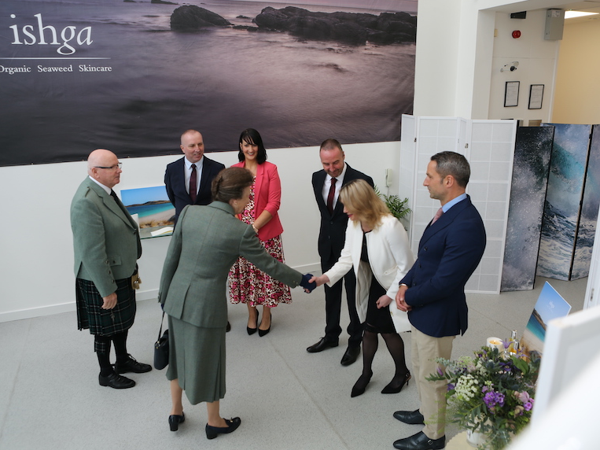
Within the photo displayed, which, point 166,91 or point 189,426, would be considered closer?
point 189,426

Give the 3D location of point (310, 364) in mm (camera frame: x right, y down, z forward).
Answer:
(80, 1096, 3848)

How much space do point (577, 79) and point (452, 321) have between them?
7263 millimetres

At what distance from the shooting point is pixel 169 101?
4.82 metres

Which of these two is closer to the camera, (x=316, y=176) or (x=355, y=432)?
(x=355, y=432)

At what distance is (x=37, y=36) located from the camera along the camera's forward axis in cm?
424

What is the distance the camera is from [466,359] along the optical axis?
201 centimetres

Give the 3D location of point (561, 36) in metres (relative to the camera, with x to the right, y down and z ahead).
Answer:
(3.09, -2.23, 5.81)

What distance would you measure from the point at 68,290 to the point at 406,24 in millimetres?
4639

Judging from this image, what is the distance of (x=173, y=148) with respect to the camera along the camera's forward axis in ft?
16.1

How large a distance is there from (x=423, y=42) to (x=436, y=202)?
6.37ft

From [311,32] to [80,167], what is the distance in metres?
2.75

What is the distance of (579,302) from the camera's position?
16.0 feet

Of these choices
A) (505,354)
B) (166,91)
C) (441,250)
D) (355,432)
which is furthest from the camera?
(166,91)

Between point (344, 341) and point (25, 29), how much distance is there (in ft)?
12.5

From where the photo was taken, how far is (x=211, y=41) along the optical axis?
4872mm

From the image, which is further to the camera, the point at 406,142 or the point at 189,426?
the point at 406,142

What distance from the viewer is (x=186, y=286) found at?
8.73 feet

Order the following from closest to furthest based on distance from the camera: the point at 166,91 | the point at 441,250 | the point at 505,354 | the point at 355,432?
the point at 505,354 < the point at 441,250 < the point at 355,432 < the point at 166,91

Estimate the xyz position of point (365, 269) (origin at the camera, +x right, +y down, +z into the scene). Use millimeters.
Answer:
(422, 287, 3169)

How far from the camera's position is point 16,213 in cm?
450

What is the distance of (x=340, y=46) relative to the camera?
544cm

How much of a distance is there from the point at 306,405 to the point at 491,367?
1751 mm
